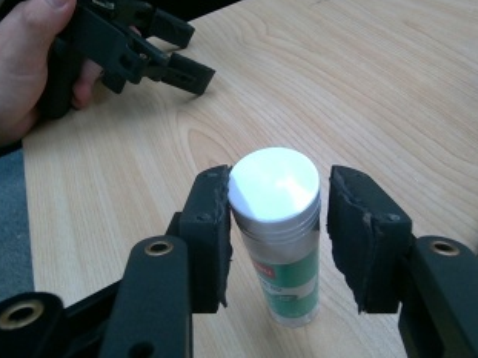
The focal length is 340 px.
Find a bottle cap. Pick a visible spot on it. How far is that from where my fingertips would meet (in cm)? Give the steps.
Where the fingertips would meet: at (279, 192), depth ≈ 11.2 cm
Bottle cap: at (274, 183), depth ≈ 9.0 cm
Forward = object depth - fingertip depth = 9.0 - 11.2 = -2.2 cm
Right of the fingertips ≈ -0.3 cm
Down from the fingertips ≈ -0.4 cm
Distance = sqrt(forward^2 + right^2 + down^2) = sqrt((-2.2)^2 + (-0.3)^2 + (-0.4)^2) = 2.3 cm
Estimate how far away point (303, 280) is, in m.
0.109
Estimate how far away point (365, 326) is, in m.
0.151
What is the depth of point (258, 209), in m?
0.085
